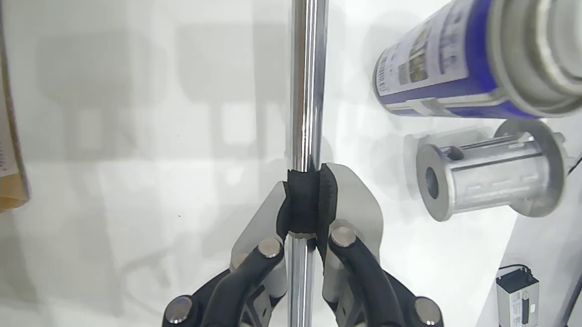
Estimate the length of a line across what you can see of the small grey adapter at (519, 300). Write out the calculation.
Actual size ≈ 15.2 cm
Opposite edges: (496, 300), (539, 300)
Size in pixels = 539 − 496 = 43 px
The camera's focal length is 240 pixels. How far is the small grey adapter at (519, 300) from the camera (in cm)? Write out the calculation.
Distance from the camera = focal length × actual size ÷ size in pixels = 240 × 15.2 ÷ 43 = 84.8 cm
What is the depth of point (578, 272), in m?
0.90
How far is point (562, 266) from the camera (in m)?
0.89
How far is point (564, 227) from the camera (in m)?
0.84
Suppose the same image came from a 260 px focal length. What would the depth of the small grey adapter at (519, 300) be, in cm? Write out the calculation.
Distance from the camera = focal length × actual size ÷ size in pixels = 260 × 15.2 ÷ 43 = 91.9 cm
